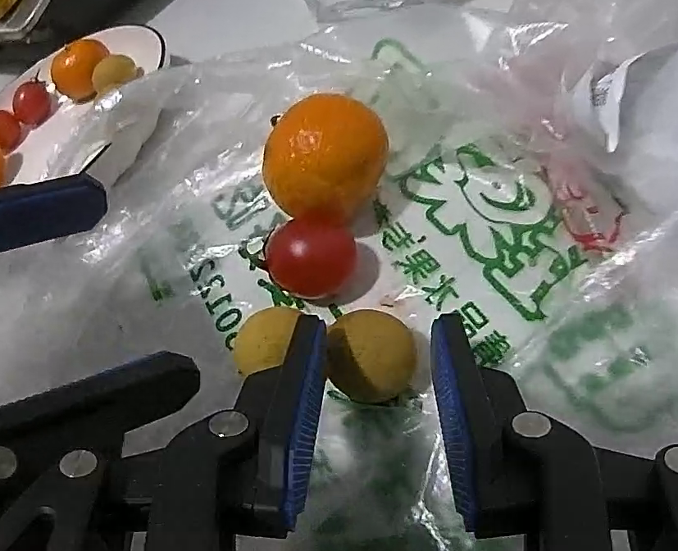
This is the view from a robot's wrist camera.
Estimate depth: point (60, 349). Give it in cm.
The camera sees point (60, 349) at a depth of 18.0 cm.
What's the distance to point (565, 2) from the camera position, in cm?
In this image, the depth of point (565, 2) is roughly 13.8 cm.
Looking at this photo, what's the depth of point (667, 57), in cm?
Measured from the camera, point (667, 57) is 10.6 cm away.
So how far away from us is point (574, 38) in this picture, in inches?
Point (574, 38) has a depth from the camera of 4.9 in.
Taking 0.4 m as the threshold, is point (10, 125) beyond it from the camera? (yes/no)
no
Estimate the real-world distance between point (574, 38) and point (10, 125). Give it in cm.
Straight-line distance, point (574, 38) to point (10, 125): 31.6 cm.
